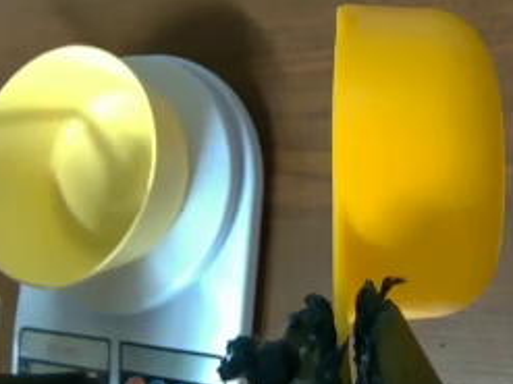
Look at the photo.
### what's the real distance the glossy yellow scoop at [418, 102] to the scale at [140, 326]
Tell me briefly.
About 0.298 m apart.

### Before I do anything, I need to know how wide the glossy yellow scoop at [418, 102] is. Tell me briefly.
My estimate is 0.029 m.

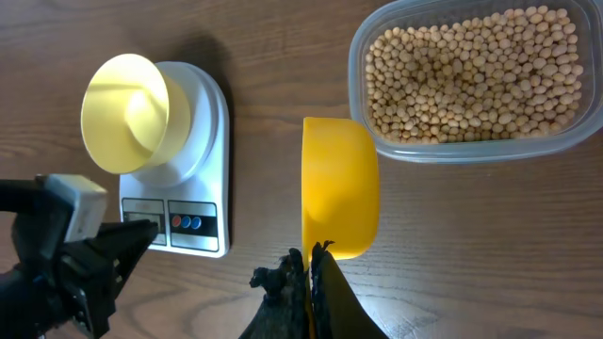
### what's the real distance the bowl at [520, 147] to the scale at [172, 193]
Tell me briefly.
About 0.328 m apart.

